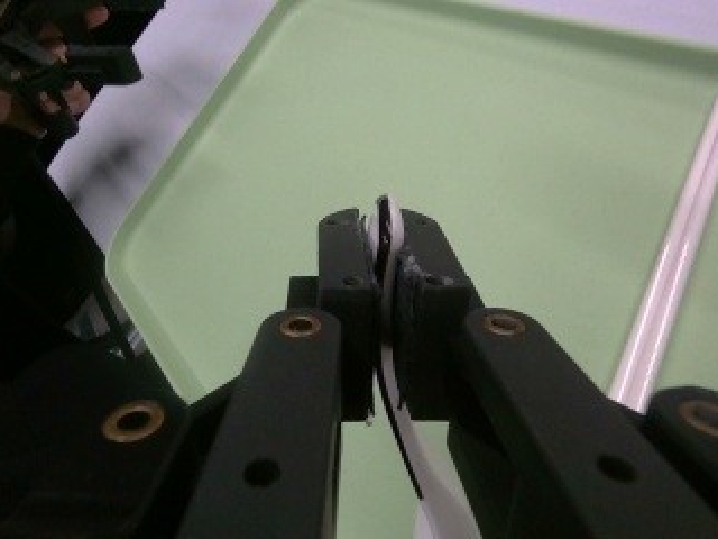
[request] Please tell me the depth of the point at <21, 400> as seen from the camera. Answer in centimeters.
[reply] 34.5 cm
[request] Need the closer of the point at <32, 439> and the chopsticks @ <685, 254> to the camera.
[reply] the chopsticks @ <685, 254>
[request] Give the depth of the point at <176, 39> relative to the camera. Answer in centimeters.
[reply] 45.3 cm
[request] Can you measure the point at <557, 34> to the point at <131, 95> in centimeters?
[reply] 39.3 cm
